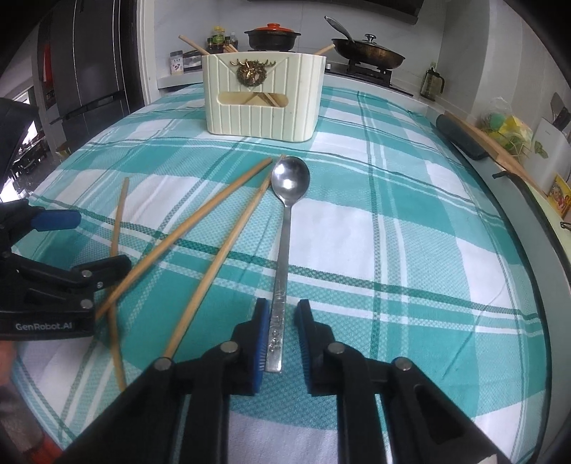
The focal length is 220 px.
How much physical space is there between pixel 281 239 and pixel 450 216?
0.670 ft

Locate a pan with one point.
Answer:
(368,54)

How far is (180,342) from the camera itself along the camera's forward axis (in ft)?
0.351

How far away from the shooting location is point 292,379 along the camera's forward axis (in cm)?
10.1

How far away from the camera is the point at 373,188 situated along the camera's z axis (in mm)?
214

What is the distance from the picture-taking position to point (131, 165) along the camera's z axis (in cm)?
22.9

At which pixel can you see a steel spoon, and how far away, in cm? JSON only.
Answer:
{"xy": [286, 228], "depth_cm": 16.5}

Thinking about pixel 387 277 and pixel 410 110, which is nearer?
pixel 387 277

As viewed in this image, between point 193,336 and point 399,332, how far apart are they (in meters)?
0.126

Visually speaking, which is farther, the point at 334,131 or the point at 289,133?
the point at 334,131

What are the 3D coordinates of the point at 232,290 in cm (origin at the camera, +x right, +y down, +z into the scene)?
(-3.1, 2.7, 13.2)

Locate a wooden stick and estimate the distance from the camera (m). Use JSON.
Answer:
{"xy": [232, 242], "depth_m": 0.152}

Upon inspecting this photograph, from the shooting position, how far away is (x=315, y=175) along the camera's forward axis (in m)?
0.220

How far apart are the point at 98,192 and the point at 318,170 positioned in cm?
26.6

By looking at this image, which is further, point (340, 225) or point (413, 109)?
point (413, 109)

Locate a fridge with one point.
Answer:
(86, 61)

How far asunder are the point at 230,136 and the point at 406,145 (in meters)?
0.296

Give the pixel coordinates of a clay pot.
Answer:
(273, 36)

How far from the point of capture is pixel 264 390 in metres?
0.096

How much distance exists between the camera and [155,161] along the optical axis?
0.233 metres

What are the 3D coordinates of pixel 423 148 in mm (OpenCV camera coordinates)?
(270, -188, 323)

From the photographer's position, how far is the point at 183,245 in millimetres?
152
